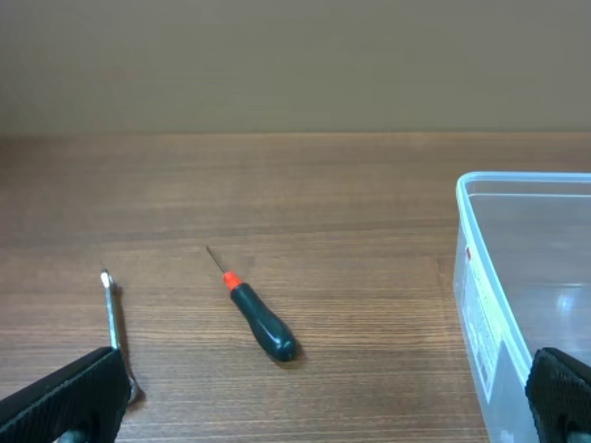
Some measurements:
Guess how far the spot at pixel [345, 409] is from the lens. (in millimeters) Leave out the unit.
262

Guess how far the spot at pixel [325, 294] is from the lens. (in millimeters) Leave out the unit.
346

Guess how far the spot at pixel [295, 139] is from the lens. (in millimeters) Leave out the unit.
601

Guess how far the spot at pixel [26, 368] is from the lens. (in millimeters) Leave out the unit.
308

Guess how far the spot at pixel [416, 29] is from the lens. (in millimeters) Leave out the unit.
529

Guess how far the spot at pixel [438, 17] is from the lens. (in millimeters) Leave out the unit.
518

